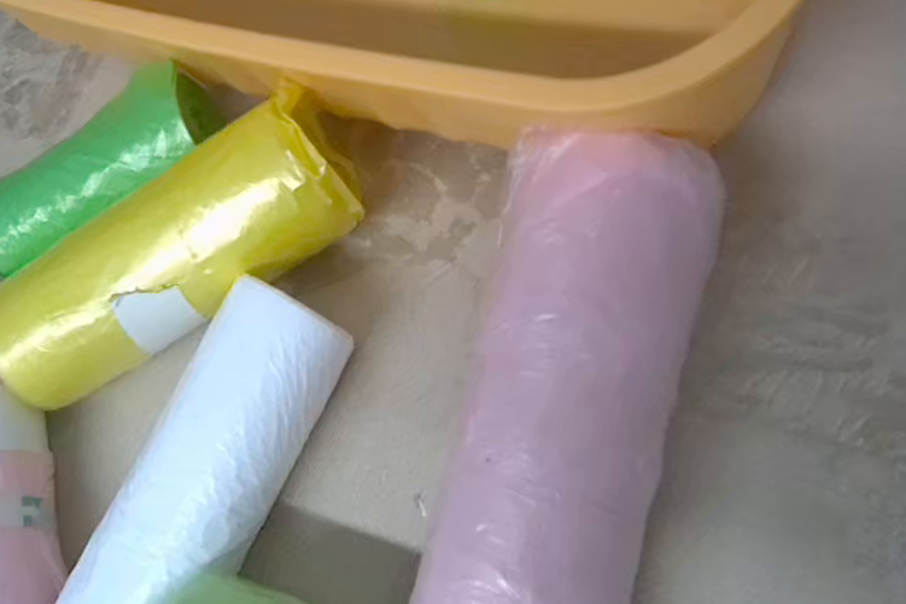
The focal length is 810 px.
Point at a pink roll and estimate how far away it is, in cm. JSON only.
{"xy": [611, 215], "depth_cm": 20.7}
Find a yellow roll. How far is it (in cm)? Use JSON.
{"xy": [257, 201], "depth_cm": 25.8}
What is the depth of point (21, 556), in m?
0.264
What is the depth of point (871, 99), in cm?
23.6
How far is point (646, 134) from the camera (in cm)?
20.9
